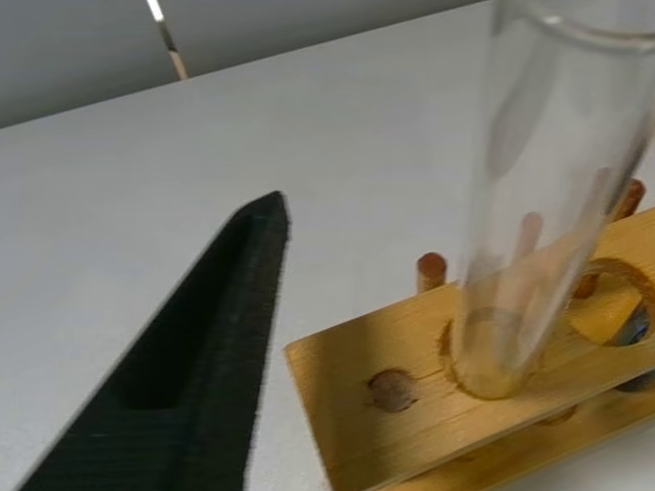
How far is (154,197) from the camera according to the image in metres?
0.285

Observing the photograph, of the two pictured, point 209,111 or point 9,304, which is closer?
point 9,304

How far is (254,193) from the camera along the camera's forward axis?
0.280m

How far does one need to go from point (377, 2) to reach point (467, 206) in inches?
4.91

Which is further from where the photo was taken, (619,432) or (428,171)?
(428,171)

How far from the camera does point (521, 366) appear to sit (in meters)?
0.119

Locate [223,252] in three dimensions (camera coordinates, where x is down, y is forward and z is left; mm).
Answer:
(1, 102, 15)

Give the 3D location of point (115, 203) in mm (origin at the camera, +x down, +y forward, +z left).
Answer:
(-18, 286, 86)

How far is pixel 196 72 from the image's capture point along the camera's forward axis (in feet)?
1.077

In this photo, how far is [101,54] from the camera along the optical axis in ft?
1.006

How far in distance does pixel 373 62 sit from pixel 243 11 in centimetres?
6.4

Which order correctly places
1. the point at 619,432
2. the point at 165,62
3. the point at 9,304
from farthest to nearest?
1. the point at 165,62
2. the point at 9,304
3. the point at 619,432

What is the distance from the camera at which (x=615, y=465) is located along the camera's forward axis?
0.663ft

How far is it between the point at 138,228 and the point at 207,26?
0.101 m

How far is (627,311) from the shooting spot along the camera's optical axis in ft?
0.469

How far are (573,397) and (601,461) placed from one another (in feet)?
0.302

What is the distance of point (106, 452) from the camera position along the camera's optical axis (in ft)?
0.248
